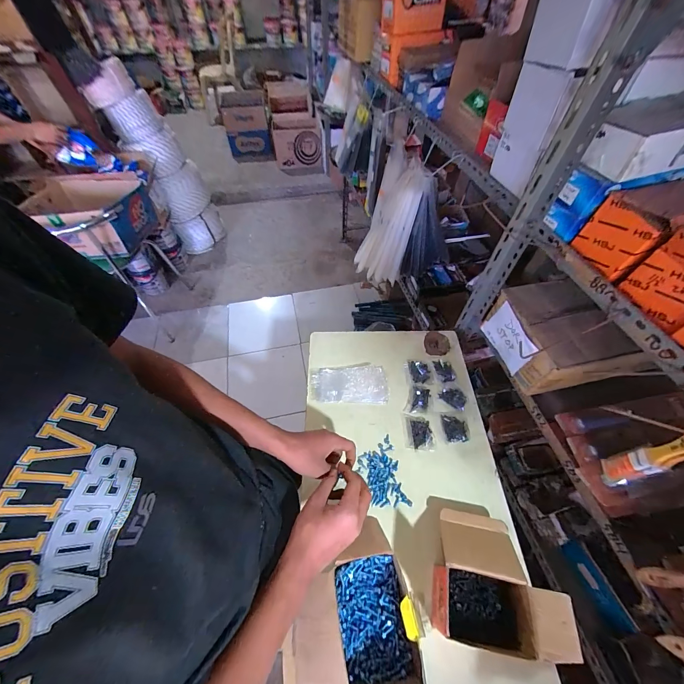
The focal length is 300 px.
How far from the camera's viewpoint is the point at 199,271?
6.747ft

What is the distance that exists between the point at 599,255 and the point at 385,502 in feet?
1.857

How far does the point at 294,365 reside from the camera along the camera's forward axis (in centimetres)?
165.3

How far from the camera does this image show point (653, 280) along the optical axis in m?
0.417

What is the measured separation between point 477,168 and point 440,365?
467 millimetres

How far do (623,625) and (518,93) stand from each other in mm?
1054

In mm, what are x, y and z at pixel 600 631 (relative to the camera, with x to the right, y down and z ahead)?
(534, 598, 614)

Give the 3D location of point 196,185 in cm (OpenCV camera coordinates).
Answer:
(-93.6, -100.7, 191.6)

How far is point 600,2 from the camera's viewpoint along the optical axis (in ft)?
1.330

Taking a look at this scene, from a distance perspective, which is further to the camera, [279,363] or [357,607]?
[279,363]

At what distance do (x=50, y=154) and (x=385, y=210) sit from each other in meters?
1.648

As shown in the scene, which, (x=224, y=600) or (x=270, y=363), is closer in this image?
(x=224, y=600)

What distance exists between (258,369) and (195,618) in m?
1.459

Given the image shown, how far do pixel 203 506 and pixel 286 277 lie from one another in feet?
6.256

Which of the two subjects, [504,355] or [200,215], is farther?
[200,215]

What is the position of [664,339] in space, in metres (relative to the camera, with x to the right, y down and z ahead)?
(0.436, -0.004, 0.402)

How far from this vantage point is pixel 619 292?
0.446 metres

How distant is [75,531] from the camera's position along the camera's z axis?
168mm

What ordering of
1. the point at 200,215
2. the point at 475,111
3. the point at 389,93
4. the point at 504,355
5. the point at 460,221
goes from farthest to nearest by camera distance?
the point at 200,215 > the point at 460,221 > the point at 389,93 > the point at 475,111 > the point at 504,355

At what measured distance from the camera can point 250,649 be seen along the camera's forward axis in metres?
0.301

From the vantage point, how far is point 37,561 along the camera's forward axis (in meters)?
0.150

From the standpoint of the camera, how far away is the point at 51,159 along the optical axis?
1415 mm

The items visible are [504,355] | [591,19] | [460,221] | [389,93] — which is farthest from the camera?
[460,221]
